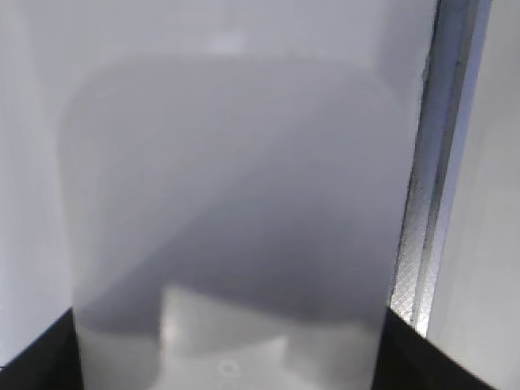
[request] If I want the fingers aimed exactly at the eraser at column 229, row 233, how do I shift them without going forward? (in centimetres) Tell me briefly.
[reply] Just 0.1 centimetres right and 3.0 centimetres up.
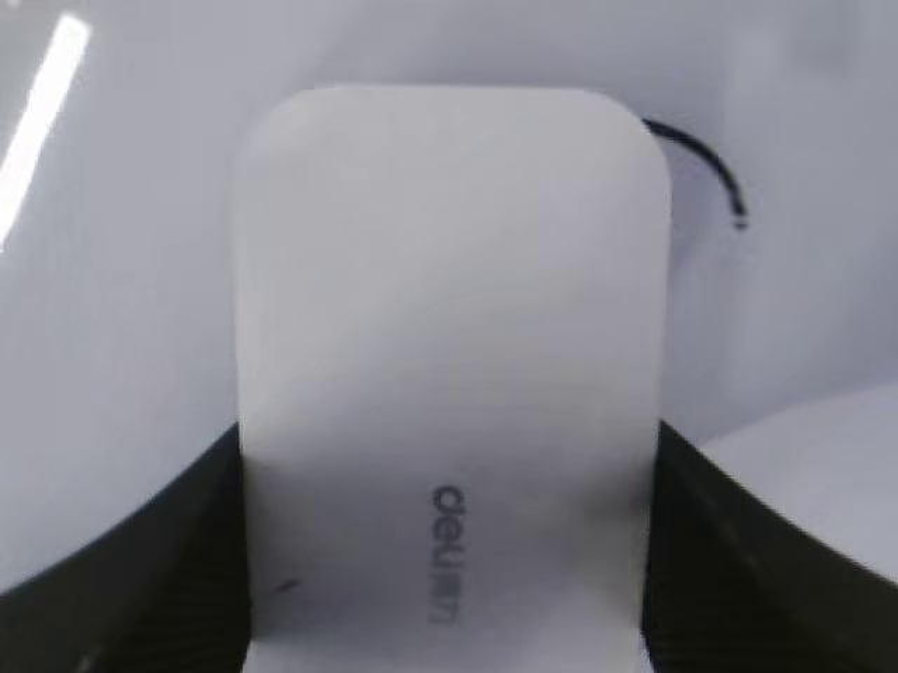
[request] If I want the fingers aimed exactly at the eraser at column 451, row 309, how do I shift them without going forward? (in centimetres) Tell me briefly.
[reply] Just 0.1 centimetres right and 3.6 centimetres up.
